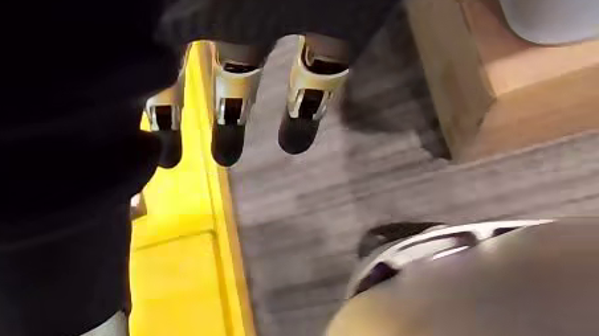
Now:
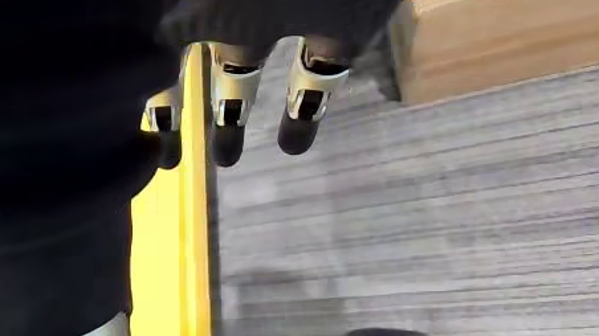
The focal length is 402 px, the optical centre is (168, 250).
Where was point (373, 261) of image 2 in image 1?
hidden
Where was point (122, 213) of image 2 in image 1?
on the gripper
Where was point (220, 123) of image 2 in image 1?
on the gripper
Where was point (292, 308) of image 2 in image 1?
out of view
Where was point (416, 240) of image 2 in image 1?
hidden
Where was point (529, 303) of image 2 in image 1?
out of view
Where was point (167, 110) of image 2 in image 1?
on the gripper
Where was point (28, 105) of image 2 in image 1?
on the gripper
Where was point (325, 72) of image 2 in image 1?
on the gripper
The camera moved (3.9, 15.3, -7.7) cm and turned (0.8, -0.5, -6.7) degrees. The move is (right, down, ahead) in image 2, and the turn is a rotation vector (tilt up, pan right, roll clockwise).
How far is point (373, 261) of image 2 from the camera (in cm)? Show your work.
Same point in image 1: hidden, so can't triangulate
Estimated depth: about 57.6 cm
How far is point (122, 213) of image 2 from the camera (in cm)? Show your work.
Same point in image 1: it moves with the camera, so can't triangulate
Estimated depth: about 6.3 cm
